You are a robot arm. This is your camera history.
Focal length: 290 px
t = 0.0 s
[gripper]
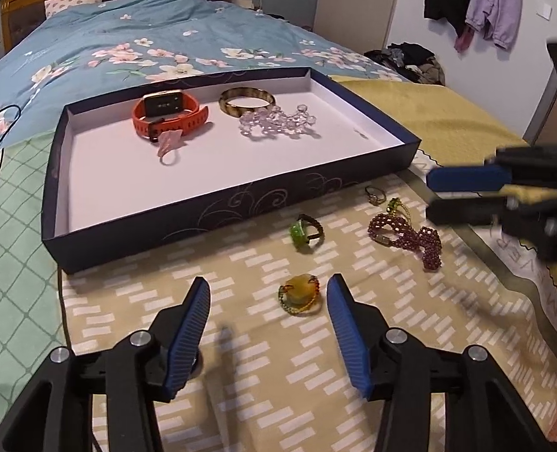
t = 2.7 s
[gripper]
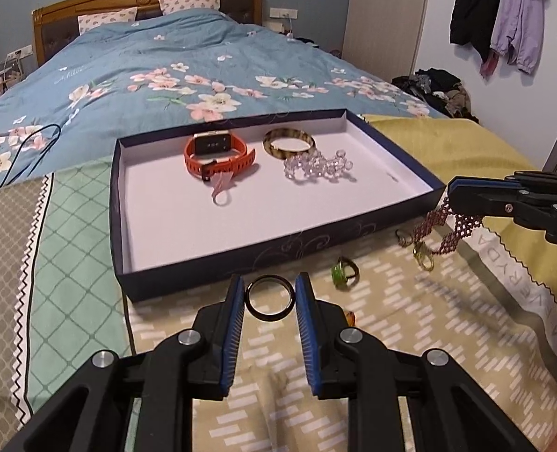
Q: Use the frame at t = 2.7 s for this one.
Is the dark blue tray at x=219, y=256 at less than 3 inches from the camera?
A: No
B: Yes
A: A: No
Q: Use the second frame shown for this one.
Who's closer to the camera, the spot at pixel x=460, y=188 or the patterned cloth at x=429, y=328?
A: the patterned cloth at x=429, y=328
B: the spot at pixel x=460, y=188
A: B: the spot at pixel x=460, y=188
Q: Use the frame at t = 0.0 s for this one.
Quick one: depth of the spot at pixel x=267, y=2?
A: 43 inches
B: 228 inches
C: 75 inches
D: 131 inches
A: C: 75 inches
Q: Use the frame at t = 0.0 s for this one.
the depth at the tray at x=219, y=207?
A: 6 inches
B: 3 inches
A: A: 6 inches
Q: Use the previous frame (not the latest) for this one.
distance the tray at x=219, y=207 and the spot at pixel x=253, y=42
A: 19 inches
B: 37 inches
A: B: 37 inches
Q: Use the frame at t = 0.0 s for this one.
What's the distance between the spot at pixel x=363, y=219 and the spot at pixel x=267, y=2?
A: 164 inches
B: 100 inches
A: B: 100 inches
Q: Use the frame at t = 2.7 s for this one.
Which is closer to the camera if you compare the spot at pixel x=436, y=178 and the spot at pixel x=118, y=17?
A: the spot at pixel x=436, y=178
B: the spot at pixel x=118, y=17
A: A: the spot at pixel x=436, y=178
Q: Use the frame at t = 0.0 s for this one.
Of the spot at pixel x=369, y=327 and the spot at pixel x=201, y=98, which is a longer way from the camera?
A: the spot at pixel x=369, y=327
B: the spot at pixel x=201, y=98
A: B: the spot at pixel x=201, y=98
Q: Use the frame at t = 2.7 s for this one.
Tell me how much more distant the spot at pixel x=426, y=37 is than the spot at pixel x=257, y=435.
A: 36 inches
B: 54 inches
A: B: 54 inches
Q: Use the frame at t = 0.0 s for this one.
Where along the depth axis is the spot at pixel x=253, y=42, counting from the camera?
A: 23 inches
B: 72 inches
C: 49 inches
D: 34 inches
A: D: 34 inches
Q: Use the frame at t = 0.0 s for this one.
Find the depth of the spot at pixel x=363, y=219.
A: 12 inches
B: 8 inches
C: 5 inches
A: B: 8 inches
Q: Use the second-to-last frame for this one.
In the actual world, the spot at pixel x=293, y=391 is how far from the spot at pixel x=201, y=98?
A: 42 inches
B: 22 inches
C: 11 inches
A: C: 11 inches
